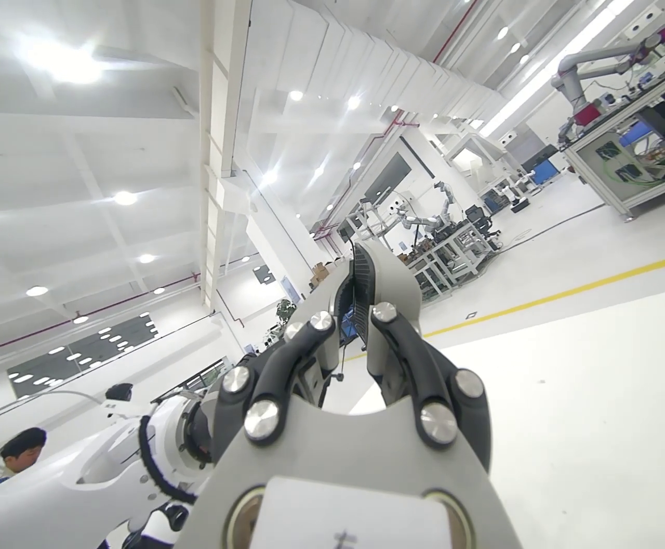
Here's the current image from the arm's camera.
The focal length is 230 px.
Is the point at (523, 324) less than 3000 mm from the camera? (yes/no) yes
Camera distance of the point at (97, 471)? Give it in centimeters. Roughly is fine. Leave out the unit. 23
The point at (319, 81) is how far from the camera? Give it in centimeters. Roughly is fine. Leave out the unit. 405
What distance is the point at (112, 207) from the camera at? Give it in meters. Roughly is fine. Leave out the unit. 4.44
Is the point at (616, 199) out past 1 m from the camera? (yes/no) yes
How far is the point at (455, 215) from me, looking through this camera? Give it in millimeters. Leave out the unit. 4407
